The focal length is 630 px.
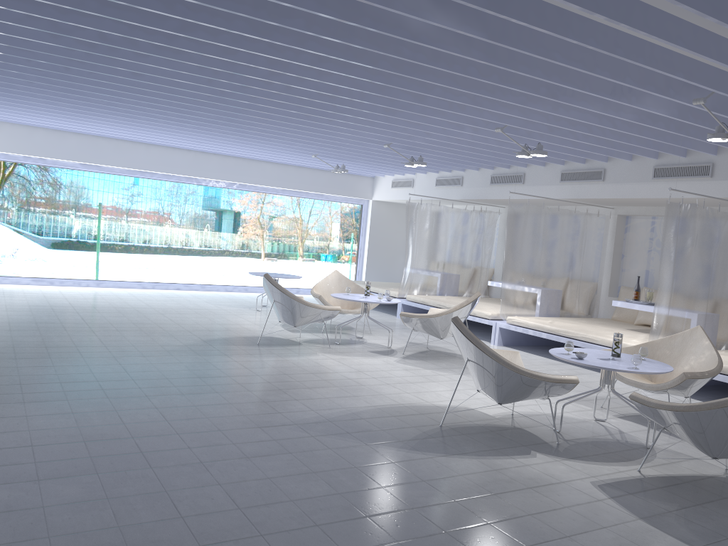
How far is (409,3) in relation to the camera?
341 cm

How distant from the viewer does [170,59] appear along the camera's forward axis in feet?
15.9

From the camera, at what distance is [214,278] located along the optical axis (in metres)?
13.1

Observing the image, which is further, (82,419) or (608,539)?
(82,419)

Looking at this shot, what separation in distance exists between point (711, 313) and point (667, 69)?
368 centimetres

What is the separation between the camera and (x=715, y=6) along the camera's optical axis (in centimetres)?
308

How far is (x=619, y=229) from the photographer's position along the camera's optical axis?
905 centimetres

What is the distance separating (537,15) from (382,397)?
2.92 meters

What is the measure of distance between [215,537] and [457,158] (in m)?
7.26

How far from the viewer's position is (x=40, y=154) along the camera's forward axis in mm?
9705

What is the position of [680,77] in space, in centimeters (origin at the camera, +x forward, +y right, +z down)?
(411, 207, -127)

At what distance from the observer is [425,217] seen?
33.1 feet

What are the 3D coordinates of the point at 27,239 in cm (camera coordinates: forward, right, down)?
(1130, -603, -59)

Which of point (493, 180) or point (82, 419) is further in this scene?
point (493, 180)

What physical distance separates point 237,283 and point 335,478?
34.5 ft

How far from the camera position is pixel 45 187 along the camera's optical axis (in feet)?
37.3

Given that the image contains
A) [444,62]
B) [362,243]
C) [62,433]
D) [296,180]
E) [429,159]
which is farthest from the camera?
[362,243]

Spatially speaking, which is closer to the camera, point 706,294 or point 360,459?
point 360,459

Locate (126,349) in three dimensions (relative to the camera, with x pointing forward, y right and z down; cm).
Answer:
(582, -219, 71)

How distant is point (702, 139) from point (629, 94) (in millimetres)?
1638

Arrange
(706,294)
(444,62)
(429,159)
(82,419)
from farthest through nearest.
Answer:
(429,159)
(706,294)
(444,62)
(82,419)

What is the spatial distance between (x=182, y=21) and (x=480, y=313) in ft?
18.0

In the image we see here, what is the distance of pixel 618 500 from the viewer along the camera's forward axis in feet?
10.7
